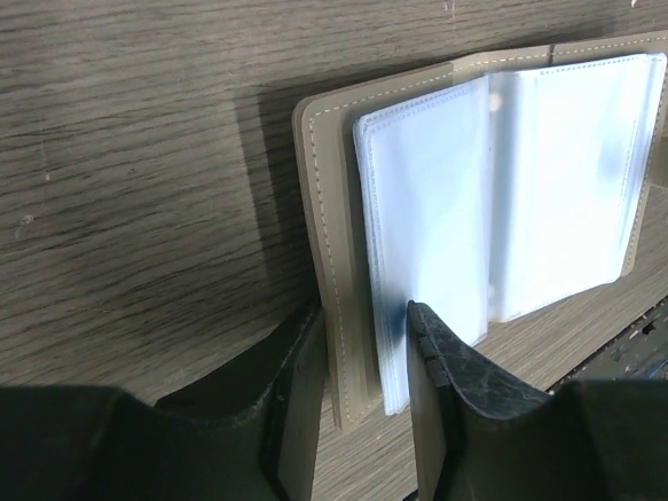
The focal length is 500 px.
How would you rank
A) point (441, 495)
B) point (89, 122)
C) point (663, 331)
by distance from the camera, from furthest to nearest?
point (663, 331)
point (89, 122)
point (441, 495)

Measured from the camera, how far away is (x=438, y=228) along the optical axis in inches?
6.07

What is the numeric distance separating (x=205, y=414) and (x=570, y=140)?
0.156 m

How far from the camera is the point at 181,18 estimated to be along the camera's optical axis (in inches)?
4.15

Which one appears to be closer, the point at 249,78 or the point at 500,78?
the point at 249,78

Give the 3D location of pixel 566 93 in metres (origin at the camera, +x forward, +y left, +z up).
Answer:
(0.161, -0.079, 0.053)

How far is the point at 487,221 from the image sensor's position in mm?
171

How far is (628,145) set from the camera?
0.608 feet

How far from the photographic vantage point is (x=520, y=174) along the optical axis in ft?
0.537

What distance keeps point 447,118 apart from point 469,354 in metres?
0.075

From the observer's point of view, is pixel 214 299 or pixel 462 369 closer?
pixel 462 369

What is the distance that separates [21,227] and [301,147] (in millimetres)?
62

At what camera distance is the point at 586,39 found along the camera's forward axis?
0.180 meters

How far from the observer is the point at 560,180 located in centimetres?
17.5

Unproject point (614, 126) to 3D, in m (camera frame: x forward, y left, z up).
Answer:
(0.178, -0.107, 0.047)

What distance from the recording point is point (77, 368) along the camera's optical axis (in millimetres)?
119

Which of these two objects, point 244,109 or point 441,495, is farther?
point 244,109

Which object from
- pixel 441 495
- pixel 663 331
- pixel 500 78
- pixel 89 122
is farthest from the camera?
pixel 663 331

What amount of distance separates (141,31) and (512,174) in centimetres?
11.8

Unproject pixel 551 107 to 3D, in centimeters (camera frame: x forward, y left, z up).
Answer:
(15.9, -7.3, 4.8)

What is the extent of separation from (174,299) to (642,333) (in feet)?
1.034

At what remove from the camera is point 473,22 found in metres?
0.148

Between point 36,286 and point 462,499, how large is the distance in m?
0.094
